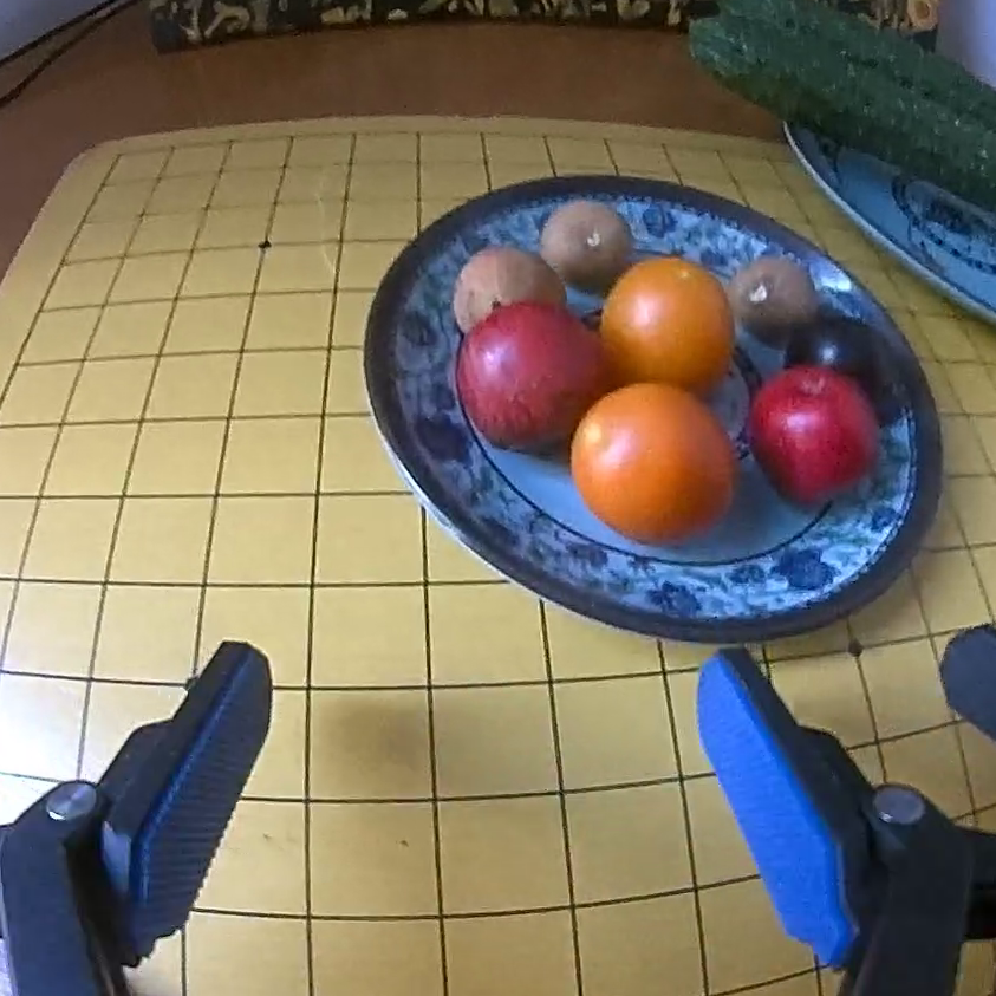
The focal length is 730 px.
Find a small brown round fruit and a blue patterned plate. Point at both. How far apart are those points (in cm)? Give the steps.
Small brown round fruit: at (500, 274), depth ≈ 16.3 cm
Blue patterned plate: at (769, 573), depth ≈ 14.6 cm
Gap in the image plane ≈ 8.9 cm
Depth gap = 16.3 − 14.6 = 1.7 cm
Distance = √(gap in the image plane² + depth gap²) = √(8.9² + 1.7²) = 9.1 cm
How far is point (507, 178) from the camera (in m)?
0.233
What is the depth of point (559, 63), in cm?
30.4
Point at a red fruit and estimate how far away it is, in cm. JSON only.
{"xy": [808, 423], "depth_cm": 14.1}
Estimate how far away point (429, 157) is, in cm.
23.9
